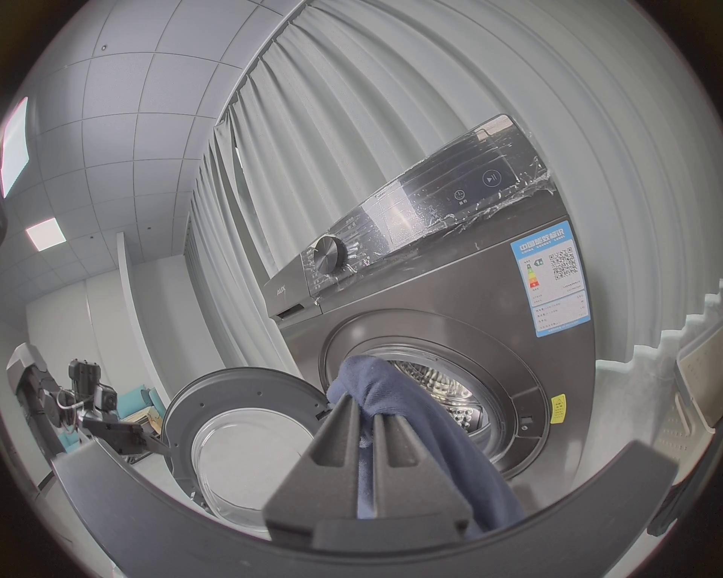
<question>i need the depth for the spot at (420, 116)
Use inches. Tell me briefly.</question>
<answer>The depth is 23.4 inches.</answer>
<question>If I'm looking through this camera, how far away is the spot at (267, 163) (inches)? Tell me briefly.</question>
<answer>It's roughly 43.1 inches from the lens.</answer>
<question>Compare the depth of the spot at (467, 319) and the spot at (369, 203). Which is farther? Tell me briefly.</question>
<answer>It's the spot at (369, 203).</answer>
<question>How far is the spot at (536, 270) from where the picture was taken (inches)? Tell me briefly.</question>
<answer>It's about 6.2 inches away.</answer>
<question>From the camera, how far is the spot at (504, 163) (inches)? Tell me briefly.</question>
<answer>Around 5.7 inches.</answer>
